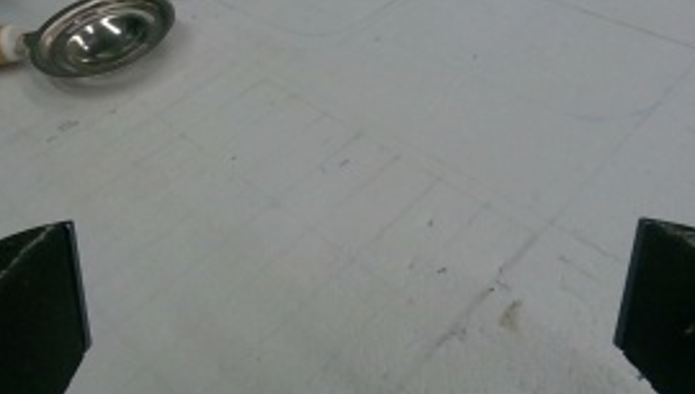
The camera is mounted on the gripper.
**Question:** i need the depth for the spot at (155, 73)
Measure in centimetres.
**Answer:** Approximately 27 cm.

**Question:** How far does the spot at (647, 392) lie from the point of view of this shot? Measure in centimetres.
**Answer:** It's about 16 cm away.

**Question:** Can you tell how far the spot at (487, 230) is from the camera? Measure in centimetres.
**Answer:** Maybe 20 cm.

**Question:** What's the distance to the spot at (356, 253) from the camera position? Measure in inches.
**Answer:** Around 7 in.

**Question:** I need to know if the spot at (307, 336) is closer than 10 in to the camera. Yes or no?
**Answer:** yes

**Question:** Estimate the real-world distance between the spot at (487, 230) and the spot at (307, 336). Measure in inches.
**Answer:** 3 in or so.

